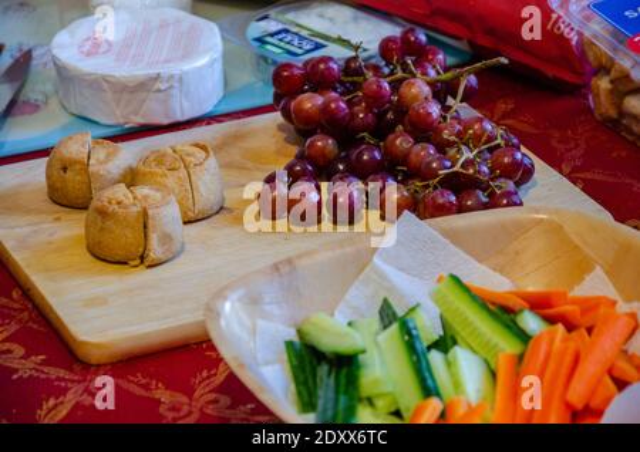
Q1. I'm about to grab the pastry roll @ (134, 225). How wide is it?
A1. 6.0 cm.

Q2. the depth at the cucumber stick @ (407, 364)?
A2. 89.2 cm.

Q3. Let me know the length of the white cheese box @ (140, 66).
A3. 12.9 cm.

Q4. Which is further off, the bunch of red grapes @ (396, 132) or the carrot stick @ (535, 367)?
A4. The bunch of red grapes.

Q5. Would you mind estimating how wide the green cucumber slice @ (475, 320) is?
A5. 2.2 cm.

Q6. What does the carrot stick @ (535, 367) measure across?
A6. 1.2 cm.

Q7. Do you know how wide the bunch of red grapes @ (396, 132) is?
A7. 13.5 cm.

